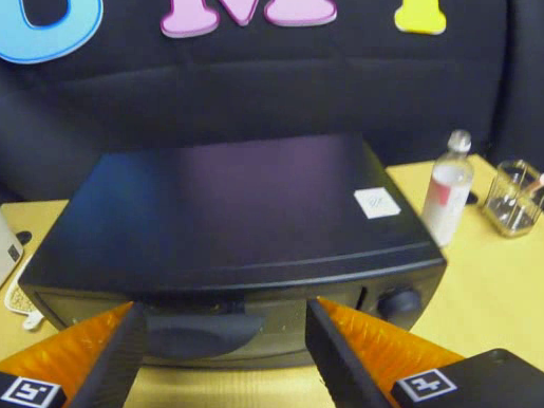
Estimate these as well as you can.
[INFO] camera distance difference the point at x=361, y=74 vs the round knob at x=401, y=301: 474 millimeters
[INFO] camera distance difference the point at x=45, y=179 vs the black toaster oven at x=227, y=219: 408 millimeters
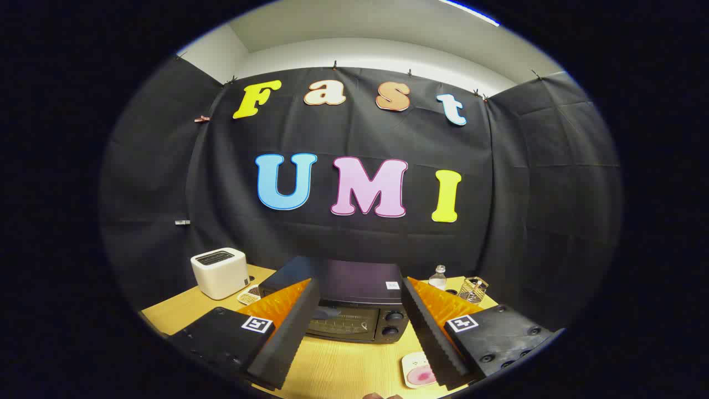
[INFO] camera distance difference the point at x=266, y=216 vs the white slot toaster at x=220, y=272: 417 millimeters
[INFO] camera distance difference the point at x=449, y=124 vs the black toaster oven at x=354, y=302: 587 millimeters
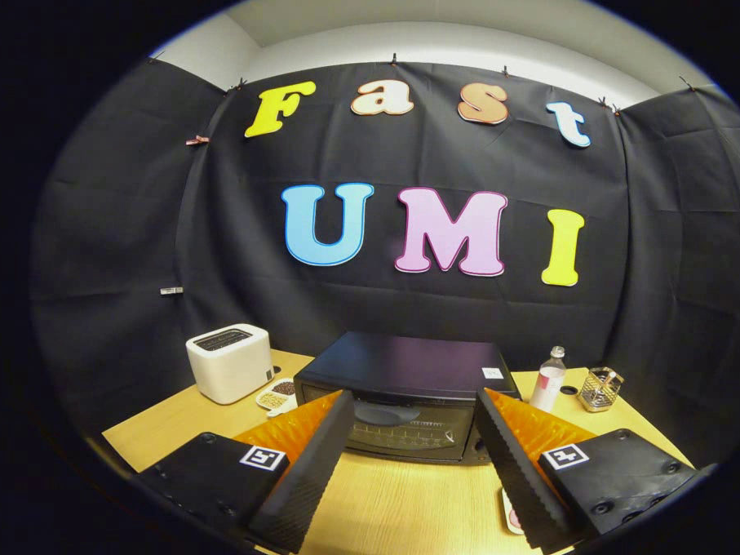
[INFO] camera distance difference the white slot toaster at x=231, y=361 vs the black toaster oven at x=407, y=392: 181 millimeters
